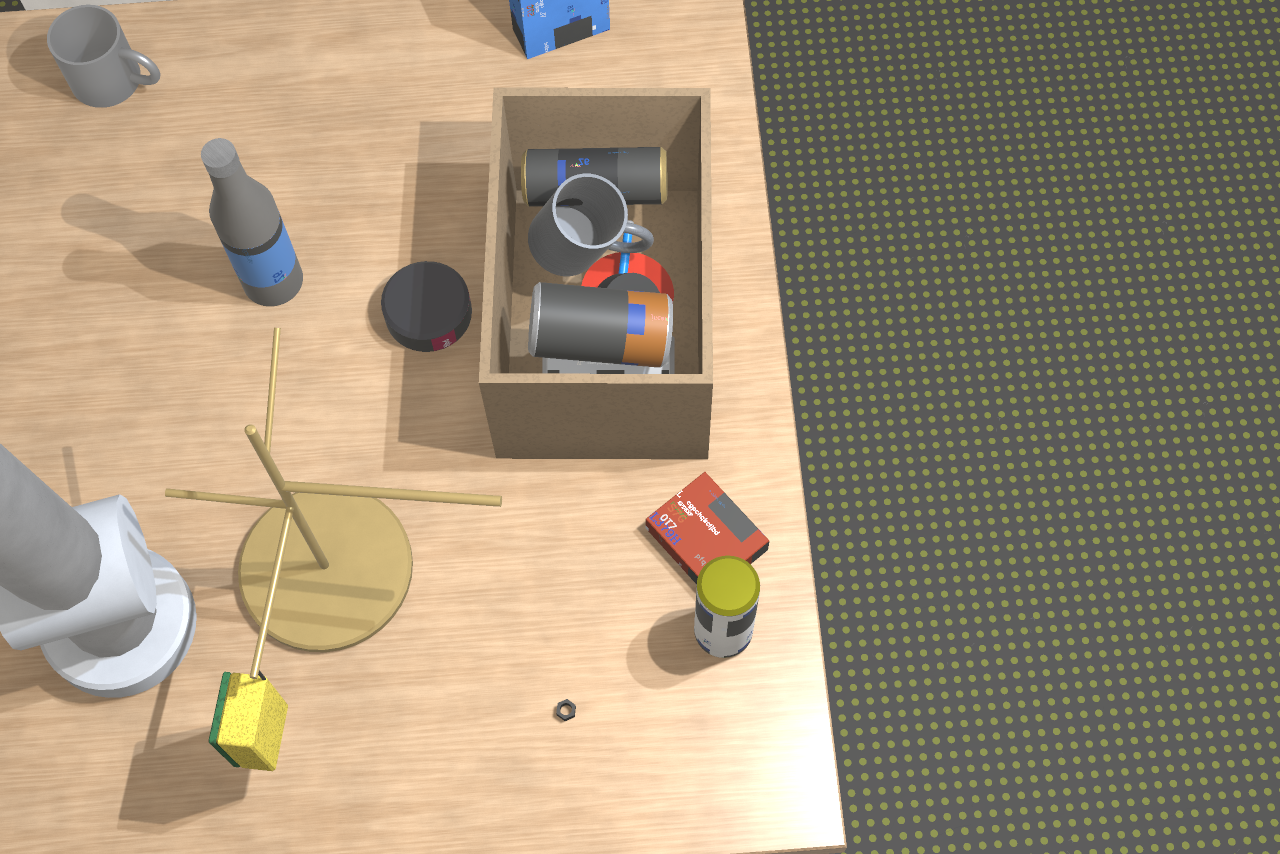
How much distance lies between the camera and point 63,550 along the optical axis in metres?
1.300

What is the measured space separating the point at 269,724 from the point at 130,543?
0.188 meters

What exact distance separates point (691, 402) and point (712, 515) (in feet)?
0.409

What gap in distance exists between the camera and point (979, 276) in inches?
97.88

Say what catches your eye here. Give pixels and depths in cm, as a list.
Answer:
- box (704, 527): 157.8 cm

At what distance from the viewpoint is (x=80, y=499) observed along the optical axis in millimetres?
1625

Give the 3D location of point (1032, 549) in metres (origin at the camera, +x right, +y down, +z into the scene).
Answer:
(0.525, 0.164, 2.321)

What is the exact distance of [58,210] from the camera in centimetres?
174.9

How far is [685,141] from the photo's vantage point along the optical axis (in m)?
1.664

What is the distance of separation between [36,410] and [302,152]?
370 millimetres

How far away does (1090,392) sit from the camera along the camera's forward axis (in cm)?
241.2

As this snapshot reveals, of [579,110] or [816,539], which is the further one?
[816,539]

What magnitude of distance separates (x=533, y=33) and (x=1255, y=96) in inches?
52.09

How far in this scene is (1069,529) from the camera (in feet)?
7.650

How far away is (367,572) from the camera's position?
1578 millimetres

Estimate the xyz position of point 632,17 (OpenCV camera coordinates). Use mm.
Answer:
(-8, -433, 1835)

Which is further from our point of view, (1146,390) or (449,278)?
(1146,390)

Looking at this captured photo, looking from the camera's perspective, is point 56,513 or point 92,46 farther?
point 92,46
